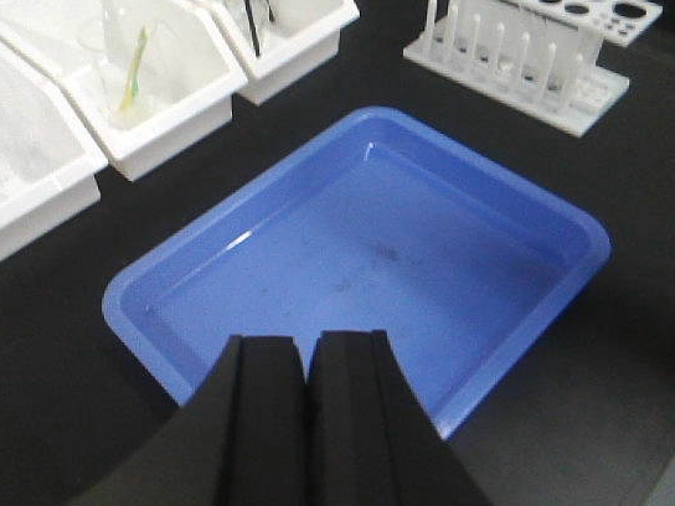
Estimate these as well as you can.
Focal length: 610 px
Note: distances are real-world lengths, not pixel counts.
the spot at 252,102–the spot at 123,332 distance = 12.1 in
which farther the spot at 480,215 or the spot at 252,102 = the spot at 252,102
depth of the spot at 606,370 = 18.1 in
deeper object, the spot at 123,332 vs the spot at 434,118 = the spot at 434,118
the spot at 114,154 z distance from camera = 20.4 in
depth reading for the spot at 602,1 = 22.9 in
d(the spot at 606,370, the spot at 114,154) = 16.7 in
